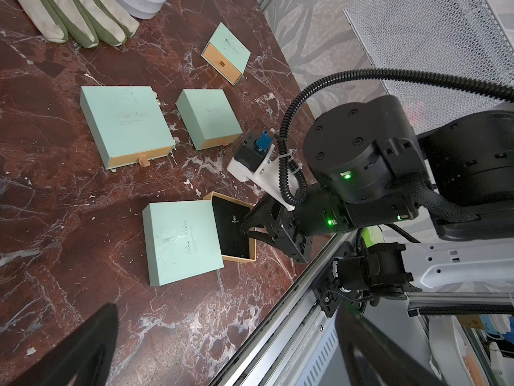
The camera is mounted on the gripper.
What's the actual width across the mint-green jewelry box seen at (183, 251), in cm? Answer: 9.5
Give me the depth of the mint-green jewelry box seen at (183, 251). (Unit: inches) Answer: 10.8
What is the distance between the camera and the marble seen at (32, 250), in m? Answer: 0.222
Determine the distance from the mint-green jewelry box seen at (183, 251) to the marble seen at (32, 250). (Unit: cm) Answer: 15.4
